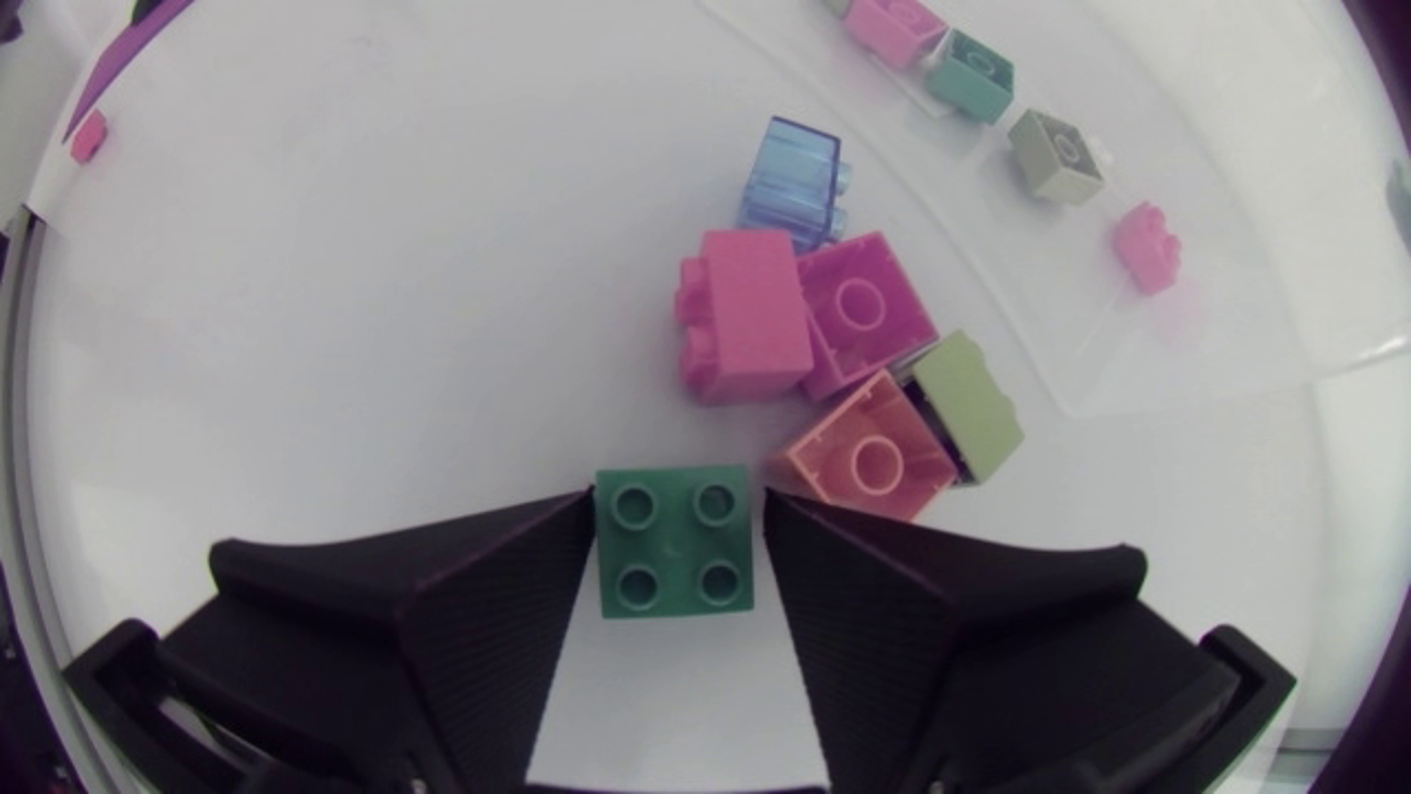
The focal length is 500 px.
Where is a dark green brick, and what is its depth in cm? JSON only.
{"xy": [673, 543], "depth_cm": 9.6}
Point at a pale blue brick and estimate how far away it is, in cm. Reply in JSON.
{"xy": [792, 177], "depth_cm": 11.3}
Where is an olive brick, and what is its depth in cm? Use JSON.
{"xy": [971, 402], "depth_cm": 10.0}
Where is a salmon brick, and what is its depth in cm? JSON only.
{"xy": [865, 451], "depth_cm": 10.7}
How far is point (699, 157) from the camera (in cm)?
14.5
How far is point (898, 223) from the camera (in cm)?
14.7
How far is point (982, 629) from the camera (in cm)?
4.3
